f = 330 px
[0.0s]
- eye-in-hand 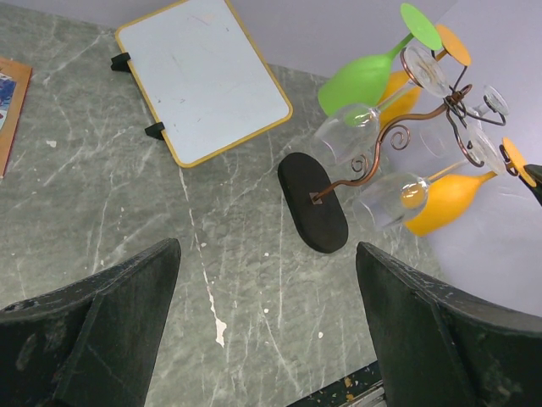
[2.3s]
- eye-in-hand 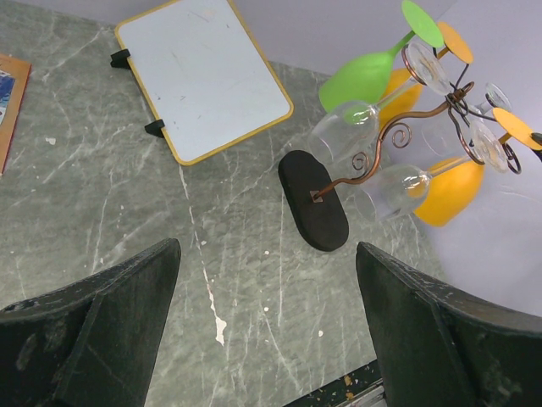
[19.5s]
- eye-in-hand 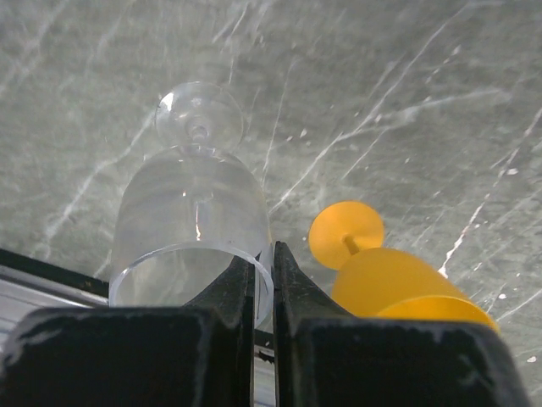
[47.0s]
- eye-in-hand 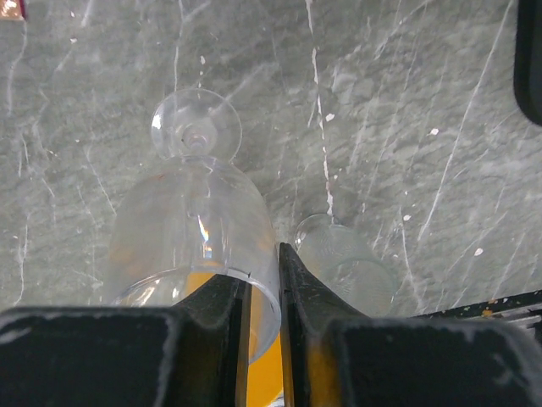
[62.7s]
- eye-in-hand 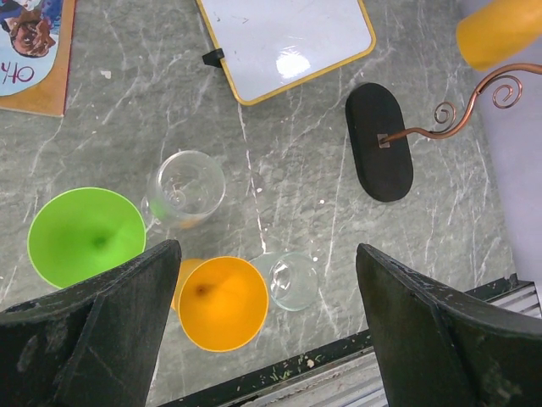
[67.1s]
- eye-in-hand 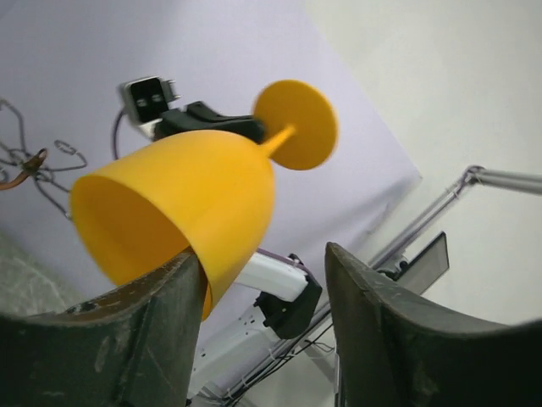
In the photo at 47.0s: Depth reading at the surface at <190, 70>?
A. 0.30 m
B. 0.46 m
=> A
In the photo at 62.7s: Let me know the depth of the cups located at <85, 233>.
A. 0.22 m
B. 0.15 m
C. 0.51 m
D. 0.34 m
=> D
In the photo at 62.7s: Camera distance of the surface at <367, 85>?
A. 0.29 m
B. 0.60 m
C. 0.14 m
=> B
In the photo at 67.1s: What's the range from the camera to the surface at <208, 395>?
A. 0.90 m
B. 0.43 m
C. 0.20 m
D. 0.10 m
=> A
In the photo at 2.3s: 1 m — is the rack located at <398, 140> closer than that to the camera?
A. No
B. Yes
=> B
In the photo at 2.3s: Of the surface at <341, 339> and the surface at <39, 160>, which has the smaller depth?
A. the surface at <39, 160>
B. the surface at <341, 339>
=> A
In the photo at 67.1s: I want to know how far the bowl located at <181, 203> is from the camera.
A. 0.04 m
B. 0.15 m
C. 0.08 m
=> B
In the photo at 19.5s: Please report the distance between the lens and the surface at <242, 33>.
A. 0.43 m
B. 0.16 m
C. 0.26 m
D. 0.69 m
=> C
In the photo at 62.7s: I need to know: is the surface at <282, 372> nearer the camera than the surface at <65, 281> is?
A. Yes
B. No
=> B
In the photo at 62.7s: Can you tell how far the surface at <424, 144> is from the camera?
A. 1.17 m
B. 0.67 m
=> B
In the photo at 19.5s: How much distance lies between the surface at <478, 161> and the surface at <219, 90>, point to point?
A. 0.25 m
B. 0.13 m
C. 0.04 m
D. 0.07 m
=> A
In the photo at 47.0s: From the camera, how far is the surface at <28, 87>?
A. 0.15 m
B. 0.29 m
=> B
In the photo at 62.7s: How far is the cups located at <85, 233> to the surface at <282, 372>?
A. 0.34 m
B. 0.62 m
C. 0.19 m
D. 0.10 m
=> A
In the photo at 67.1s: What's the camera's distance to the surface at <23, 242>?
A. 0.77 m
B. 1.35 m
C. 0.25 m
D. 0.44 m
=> A
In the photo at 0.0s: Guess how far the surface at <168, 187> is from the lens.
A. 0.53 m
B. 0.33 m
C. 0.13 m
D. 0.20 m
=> A
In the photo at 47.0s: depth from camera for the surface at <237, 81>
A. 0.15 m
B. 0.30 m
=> B
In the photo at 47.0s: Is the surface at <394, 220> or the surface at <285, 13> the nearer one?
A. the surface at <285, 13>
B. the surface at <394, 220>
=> A
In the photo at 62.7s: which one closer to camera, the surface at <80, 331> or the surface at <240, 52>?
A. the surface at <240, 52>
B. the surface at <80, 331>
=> B
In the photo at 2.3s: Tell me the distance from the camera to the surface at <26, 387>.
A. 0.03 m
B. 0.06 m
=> B
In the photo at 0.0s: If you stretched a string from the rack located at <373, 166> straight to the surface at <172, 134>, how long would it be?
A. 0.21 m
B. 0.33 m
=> B
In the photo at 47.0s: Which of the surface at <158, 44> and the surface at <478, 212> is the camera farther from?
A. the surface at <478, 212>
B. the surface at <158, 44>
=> A
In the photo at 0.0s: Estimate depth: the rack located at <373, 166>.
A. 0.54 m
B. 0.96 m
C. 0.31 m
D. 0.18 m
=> A
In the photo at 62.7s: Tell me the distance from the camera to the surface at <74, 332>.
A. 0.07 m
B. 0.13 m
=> A
